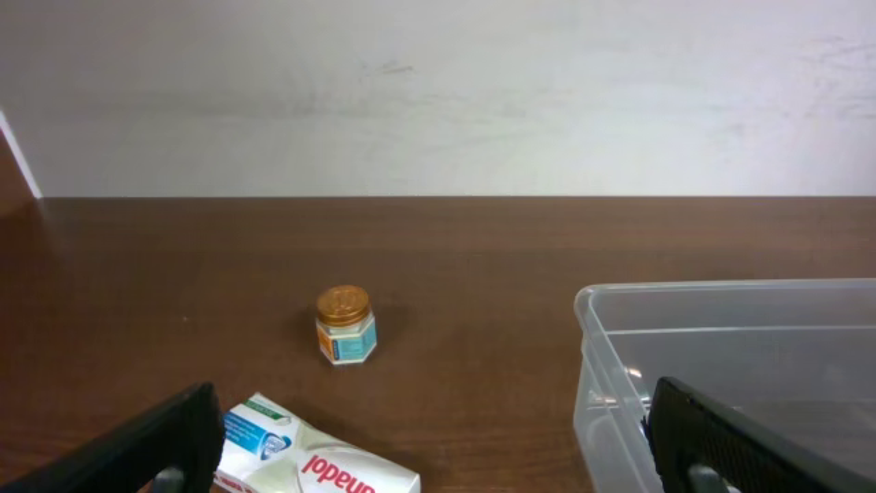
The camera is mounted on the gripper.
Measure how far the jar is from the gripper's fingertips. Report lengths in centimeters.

23.9cm

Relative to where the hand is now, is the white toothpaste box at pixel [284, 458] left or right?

left

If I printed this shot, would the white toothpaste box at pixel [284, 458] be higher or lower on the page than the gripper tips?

lower

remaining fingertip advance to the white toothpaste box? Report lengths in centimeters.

9.3cm

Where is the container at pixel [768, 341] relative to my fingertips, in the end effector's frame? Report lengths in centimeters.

21.7cm right / 11.0cm down / 16.2cm forward

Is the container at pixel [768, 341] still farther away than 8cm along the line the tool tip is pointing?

yes

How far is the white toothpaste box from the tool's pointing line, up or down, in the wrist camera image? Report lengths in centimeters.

13.5cm down

